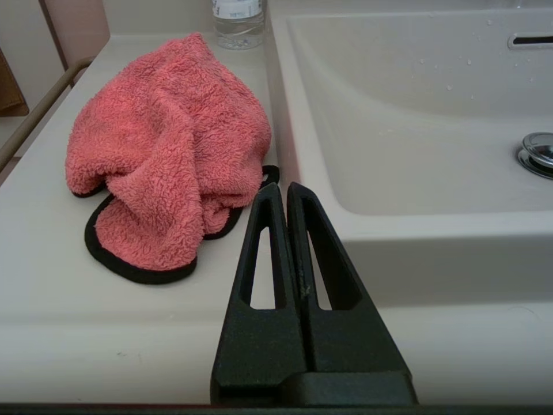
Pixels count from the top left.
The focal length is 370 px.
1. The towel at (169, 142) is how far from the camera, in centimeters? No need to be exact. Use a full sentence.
The estimated depth of the towel at (169, 142) from the camera is 21 cm.
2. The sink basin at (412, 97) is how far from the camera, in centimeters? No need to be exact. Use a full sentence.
The estimated depth of the sink basin at (412, 97) from the camera is 46 cm.
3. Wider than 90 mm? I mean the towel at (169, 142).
yes
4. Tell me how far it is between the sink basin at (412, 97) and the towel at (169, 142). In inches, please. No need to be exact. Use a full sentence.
The real-world distance between the sink basin at (412, 97) and the towel at (169, 142) is approximately 15 in.
